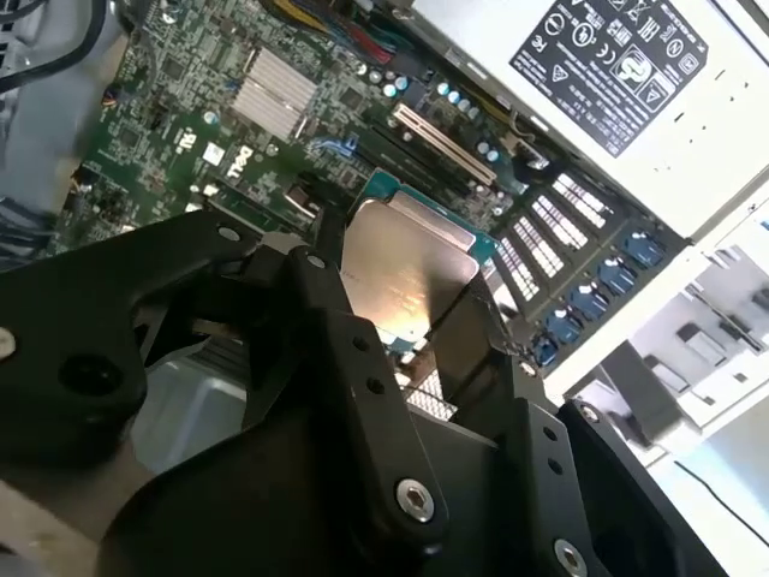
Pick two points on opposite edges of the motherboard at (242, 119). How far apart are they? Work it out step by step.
Actual size ≈ 27.7 cm
Edges: (96, 127), (494, 108)
Size in pixels = √((494 − 96)² + (127 − 108)²) = 398 px
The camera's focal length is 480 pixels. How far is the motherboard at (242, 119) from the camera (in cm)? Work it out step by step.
Depth = focal length × actual size ÷ size in pixels = 480 × 27.7 ÷ 398 = 33.4 cm
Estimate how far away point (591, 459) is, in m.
0.103
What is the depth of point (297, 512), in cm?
6.3
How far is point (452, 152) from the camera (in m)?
0.332
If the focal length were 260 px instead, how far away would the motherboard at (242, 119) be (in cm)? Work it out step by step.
Depth = focal length × actual size ÷ size in pixels = 260 × 27.7 ÷ 398 = 18.1 cm
